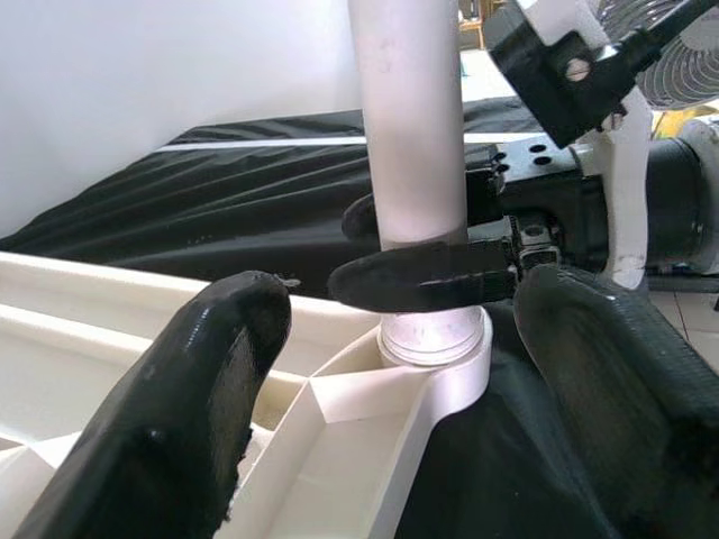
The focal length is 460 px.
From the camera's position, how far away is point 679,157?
14.3cm

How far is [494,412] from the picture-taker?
0.23 m

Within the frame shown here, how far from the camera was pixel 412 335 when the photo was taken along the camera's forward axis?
0.668ft

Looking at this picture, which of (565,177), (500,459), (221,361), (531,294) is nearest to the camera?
(221,361)

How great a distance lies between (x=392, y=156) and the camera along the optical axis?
0.515 ft

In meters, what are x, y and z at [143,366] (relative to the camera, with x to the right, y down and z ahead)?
(-0.031, 0.014, 0.063)

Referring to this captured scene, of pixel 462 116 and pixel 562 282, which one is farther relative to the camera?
pixel 462 116

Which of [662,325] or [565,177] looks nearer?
[662,325]

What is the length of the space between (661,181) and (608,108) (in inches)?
1.50

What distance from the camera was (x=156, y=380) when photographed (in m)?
0.06

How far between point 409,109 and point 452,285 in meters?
0.06

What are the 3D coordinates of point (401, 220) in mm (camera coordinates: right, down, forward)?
(16, -17, 166)

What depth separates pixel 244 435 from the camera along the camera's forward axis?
73mm

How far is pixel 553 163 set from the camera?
147 mm

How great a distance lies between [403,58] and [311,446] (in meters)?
0.17

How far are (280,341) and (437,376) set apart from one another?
0.13 m

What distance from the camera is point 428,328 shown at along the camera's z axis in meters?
0.20

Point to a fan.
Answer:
[684, 57]
